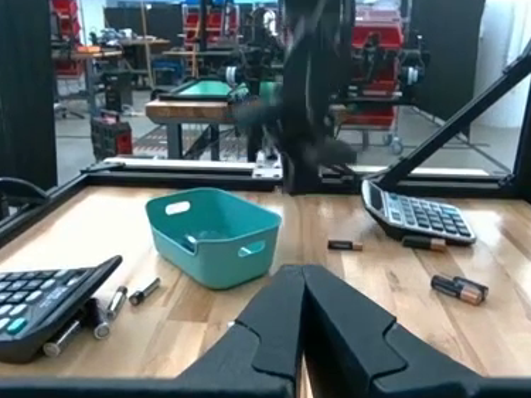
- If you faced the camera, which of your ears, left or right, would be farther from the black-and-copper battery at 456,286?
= right
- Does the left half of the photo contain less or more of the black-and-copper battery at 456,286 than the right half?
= less
